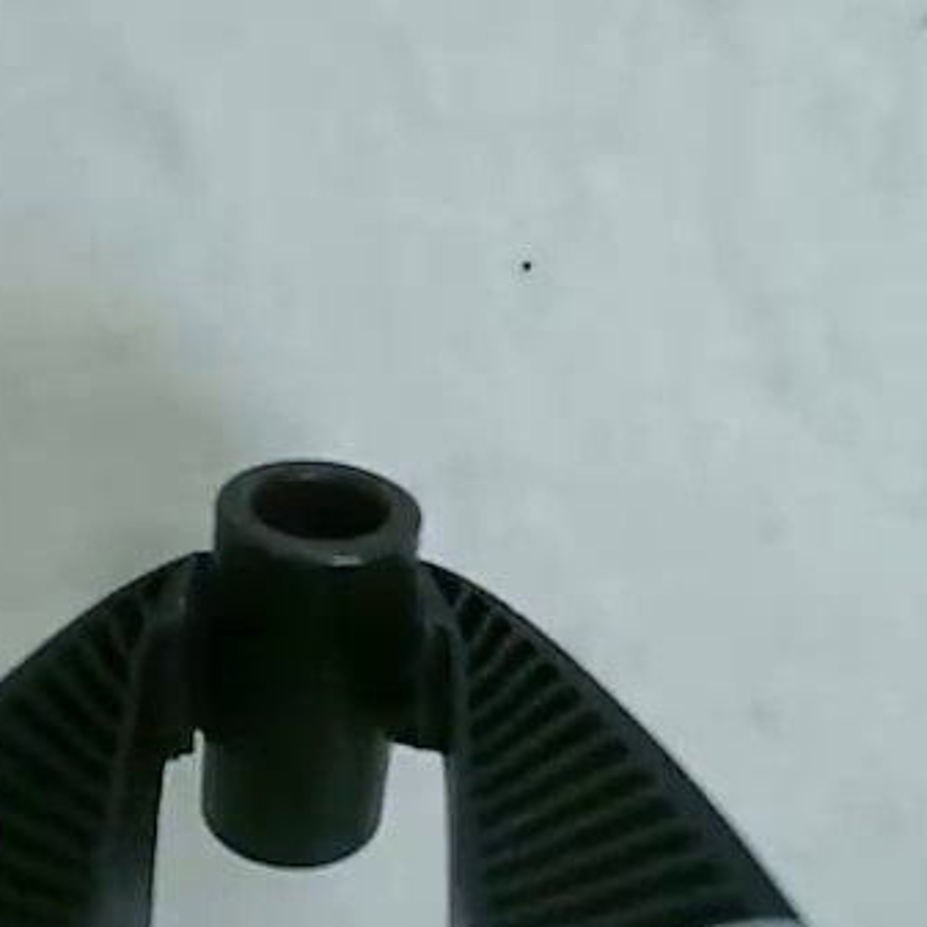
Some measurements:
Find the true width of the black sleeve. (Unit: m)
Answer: ~0.023 m
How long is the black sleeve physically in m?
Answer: ~0.042 m
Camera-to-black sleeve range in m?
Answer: ~0.120 m
